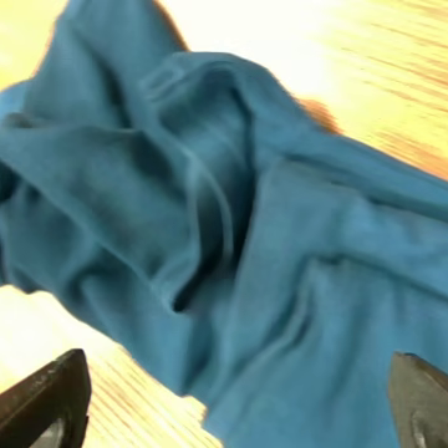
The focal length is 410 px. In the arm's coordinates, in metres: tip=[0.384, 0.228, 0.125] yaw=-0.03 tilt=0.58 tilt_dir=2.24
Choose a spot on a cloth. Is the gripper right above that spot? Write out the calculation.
Cloth: pixel (269, 255)
Where the gripper would land: (334, 299)
Error right in the picture ≈ -0.032 m
Error up in the picture ≈ 0.019 m
Picture right, in the arm's axes = (cos(yaw), sin(yaw)) = (cos(-0.03), sin(-0.03)) = (1.000, -0.030)
Picture up, in the arm's axes = (-sin(yaw), cos(yaw)) = (0.030, 1.000)
Move = error right × picture right + error up × picture up = -0.032 × (1.000, -0.030) + 0.019 × (0.030, 1.000) = (-0.031, 0.020) m
Target = tip + move = (0.384, 0.228) + (-0.031, 0.020) = (0.353, 0.248) m
Distance to move = √((-0.031)² + 0.020²) = 0.037 m
Lined up (within 0.02 m)? 0.037 ≥ 0.02, so no
